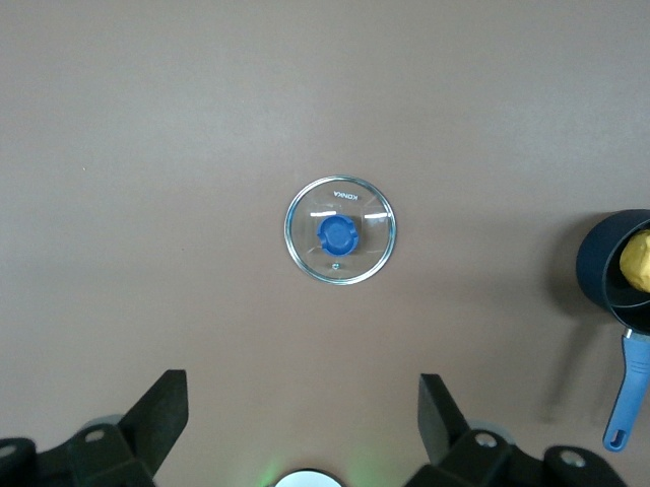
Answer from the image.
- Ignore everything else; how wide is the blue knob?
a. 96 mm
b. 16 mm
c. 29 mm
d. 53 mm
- d
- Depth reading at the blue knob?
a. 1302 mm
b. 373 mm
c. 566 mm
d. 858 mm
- c
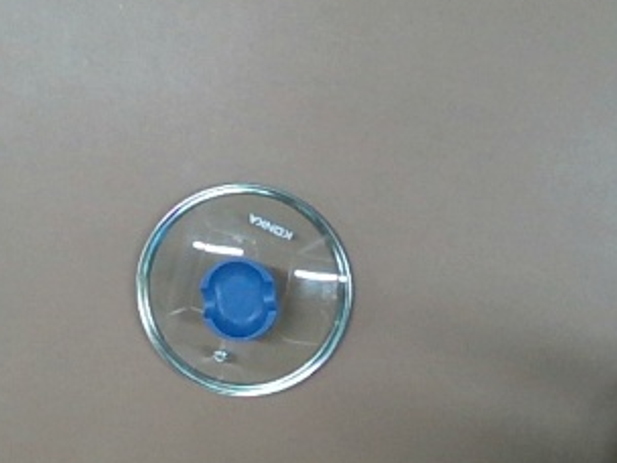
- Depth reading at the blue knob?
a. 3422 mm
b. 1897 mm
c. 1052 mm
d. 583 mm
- d
